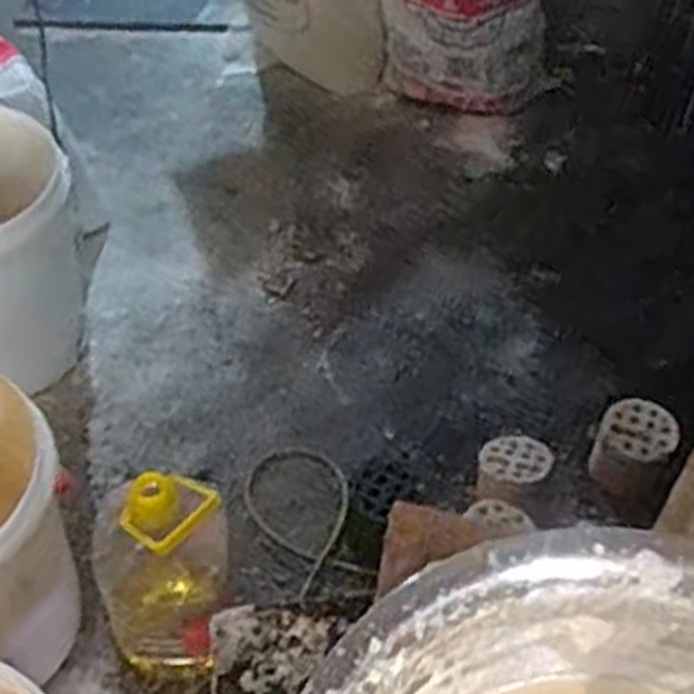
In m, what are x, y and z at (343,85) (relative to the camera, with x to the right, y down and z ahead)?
(-0.007, -0.497, 1.938)

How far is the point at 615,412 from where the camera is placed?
1399mm

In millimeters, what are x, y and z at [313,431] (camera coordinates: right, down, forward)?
(-50, 122, 1478)

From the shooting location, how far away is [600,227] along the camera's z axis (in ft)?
5.998

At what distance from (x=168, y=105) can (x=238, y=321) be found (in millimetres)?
583

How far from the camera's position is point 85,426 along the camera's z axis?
1456 millimetres

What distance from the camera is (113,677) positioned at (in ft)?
3.991

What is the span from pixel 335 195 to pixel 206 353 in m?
0.421

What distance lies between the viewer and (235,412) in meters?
1.508

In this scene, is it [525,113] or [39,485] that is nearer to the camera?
[39,485]

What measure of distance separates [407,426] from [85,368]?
1.619ft

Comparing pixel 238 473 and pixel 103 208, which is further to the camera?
pixel 103 208

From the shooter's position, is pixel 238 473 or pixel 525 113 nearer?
pixel 238 473

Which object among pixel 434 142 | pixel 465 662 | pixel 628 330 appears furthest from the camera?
pixel 434 142

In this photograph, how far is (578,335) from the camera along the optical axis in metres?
1.682

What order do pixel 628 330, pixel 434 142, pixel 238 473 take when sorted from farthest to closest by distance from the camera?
pixel 434 142 → pixel 628 330 → pixel 238 473

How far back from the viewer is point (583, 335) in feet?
5.551

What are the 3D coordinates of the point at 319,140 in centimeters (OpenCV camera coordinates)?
(-5.2, -38.7, 191.4)

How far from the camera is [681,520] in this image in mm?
930

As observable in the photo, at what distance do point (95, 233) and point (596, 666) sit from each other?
1204 mm

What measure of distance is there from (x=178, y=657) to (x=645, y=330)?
0.924m

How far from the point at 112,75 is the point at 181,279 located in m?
0.536

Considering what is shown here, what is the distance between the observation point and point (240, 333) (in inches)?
63.59
